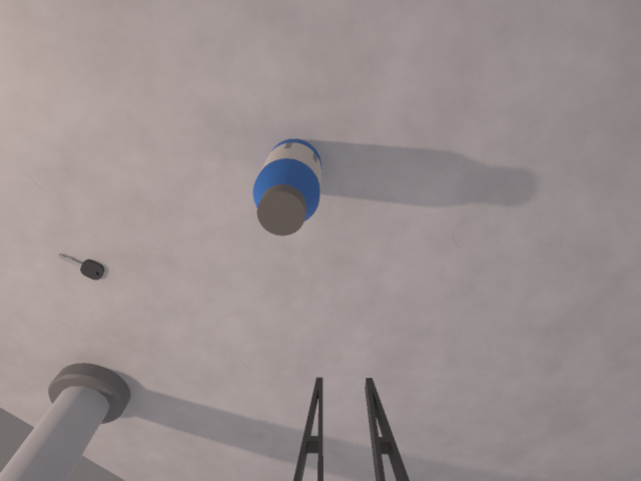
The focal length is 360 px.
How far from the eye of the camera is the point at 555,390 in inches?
17.44

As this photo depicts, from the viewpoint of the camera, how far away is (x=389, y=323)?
398 mm

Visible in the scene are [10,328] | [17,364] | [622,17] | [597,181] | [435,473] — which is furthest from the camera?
[435,473]

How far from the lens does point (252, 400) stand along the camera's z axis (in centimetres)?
46.1

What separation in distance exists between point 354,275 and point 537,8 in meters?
0.260

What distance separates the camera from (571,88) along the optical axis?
283mm

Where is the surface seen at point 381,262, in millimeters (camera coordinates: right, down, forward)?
(61, 22, 361)

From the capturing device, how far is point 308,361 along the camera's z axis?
1.401ft

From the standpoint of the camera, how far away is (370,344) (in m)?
0.413

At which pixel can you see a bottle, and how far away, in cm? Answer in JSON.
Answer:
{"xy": [287, 186], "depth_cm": 22.5}

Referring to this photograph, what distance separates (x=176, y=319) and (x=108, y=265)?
9.0 cm

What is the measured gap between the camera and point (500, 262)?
35.8 centimetres

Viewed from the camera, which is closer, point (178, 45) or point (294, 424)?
point (178, 45)

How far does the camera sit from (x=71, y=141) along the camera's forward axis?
310mm

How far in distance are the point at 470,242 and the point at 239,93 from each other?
0.248m

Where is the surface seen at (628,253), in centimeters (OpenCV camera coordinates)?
(30.0, 1.2, 35.1)

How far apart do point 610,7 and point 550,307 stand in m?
0.271

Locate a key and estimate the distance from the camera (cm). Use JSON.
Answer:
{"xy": [86, 267], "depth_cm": 36.6}

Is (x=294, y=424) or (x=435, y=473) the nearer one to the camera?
(x=294, y=424)
